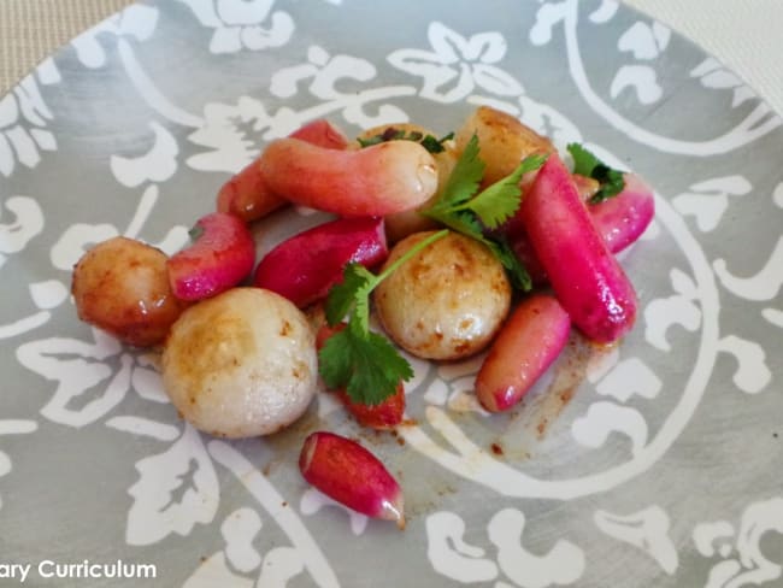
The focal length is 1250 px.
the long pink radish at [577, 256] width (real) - 16 mm.
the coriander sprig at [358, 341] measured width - 22 mm.
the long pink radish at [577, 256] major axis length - 47 mm.
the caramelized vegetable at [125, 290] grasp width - 28 mm.
